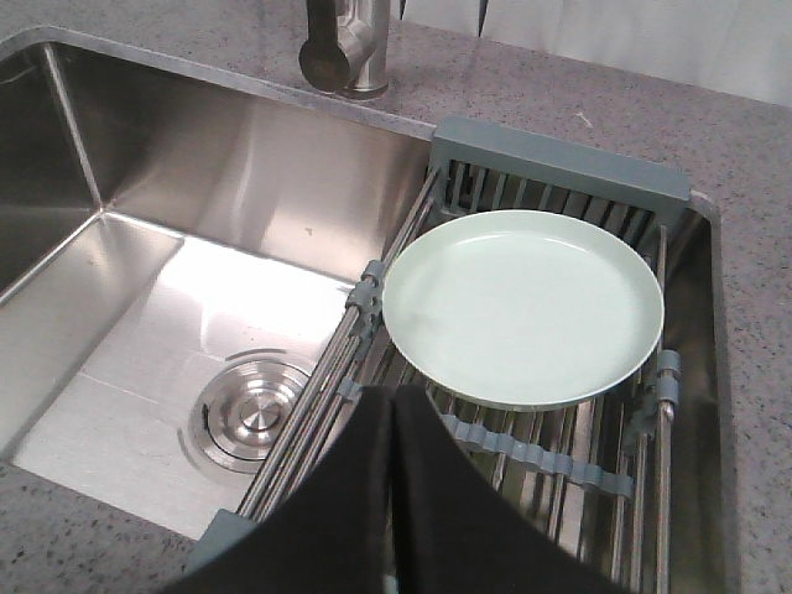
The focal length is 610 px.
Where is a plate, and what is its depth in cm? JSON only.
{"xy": [526, 309], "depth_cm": 42.1}
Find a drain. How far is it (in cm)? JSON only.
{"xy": [243, 407], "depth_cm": 52.8}
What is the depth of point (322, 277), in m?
0.630
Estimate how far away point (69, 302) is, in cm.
59.1
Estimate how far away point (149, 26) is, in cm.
56.3
